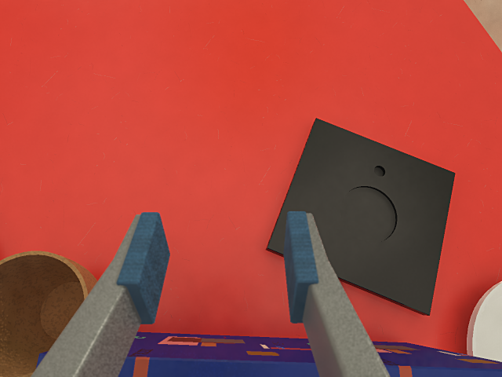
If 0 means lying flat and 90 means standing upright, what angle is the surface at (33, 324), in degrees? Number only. 64
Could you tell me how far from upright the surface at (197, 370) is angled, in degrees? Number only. 90
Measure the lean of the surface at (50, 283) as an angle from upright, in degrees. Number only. 24
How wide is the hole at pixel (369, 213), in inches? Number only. 2.1
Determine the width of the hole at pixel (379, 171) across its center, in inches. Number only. 0.4
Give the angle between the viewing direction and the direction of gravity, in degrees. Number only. 20
